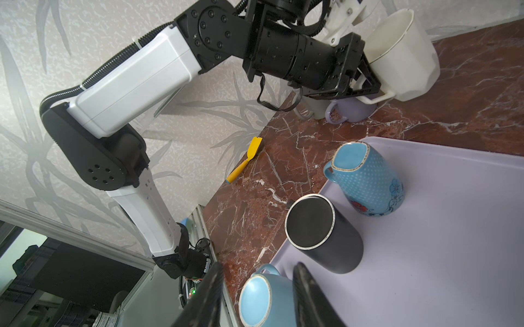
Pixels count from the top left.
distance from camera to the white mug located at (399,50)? 25.2 centimeters
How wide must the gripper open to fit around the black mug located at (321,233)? 7.1 centimeters
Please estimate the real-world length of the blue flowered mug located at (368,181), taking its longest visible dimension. 12.0 centimeters
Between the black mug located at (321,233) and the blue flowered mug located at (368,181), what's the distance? 9.4 centimeters
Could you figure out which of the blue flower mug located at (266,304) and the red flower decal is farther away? The red flower decal
